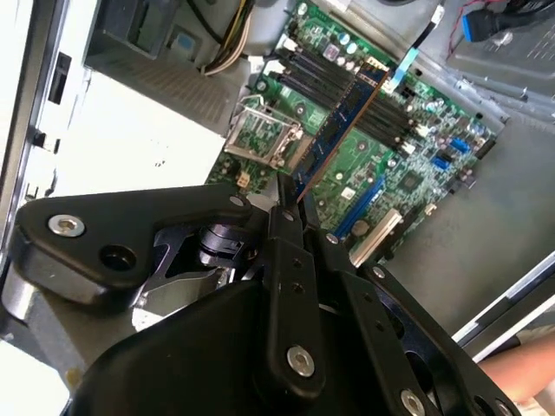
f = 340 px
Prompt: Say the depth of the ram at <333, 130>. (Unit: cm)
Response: 13.8 centimeters

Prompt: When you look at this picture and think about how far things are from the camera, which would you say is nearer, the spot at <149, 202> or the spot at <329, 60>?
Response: The spot at <149, 202>

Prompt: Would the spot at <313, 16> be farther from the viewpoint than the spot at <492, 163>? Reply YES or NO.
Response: NO

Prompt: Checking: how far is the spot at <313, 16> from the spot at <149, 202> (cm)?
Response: 26.8 centimeters

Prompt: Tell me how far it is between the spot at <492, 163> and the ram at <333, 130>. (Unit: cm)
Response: 29.0 centimeters

